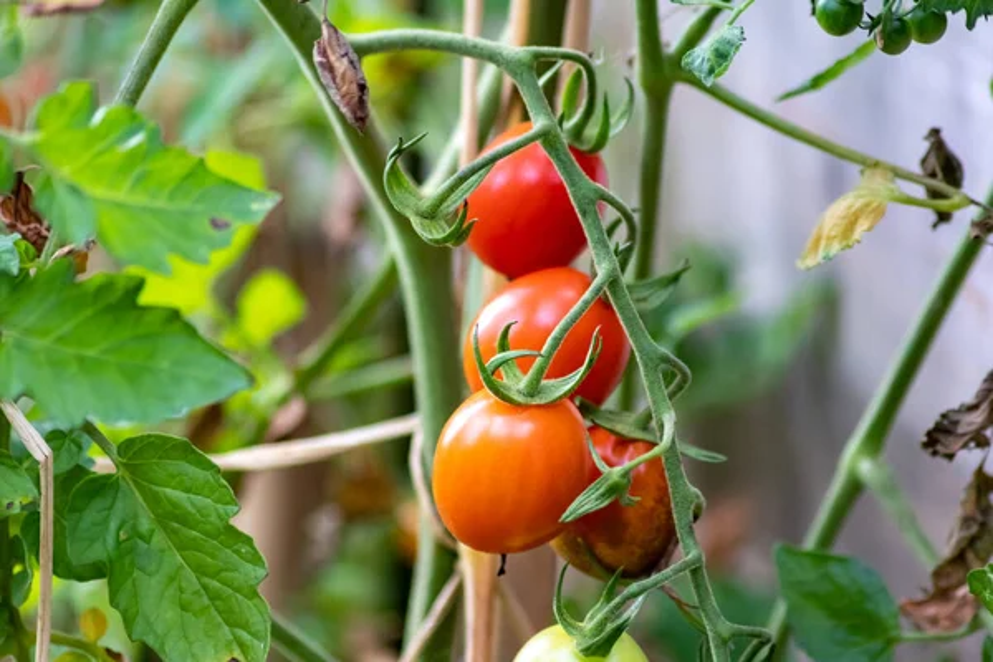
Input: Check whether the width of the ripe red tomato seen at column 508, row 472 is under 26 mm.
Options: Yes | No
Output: No
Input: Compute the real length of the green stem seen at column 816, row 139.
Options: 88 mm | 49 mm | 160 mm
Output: 88 mm
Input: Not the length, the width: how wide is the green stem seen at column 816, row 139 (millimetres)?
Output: 3 mm.
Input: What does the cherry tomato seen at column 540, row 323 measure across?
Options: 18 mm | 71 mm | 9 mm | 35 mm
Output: 35 mm
